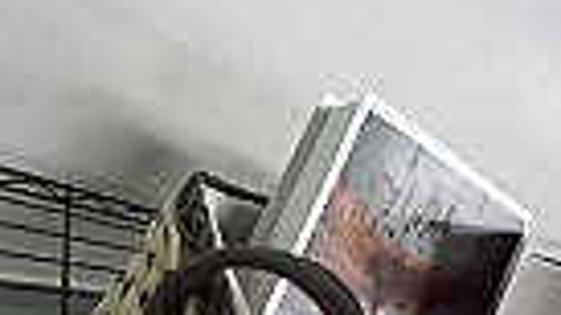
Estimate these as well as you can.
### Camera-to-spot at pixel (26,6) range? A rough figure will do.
Approx. 296 mm.

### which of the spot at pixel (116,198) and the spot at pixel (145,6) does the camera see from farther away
The spot at pixel (116,198).

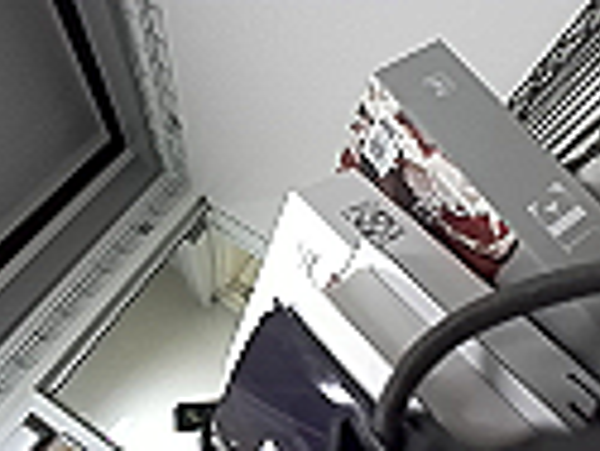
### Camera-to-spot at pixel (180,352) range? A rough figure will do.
Approx. 2692 mm.

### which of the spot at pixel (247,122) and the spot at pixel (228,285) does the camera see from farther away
The spot at pixel (228,285).

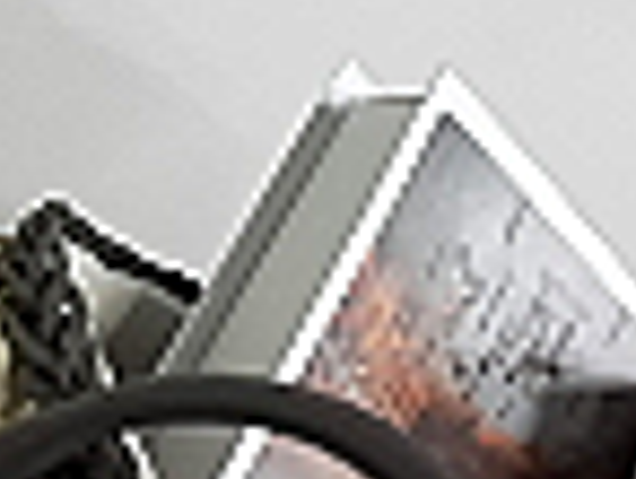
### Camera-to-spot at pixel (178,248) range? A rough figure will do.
Approx. 637 mm.

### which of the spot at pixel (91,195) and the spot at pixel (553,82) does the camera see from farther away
The spot at pixel (553,82).

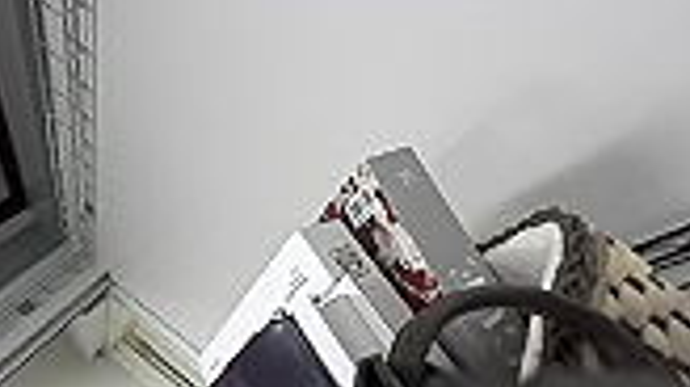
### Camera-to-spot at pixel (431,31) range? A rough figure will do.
Approx. 359 mm.

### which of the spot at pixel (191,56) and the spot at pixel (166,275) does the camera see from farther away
The spot at pixel (166,275).

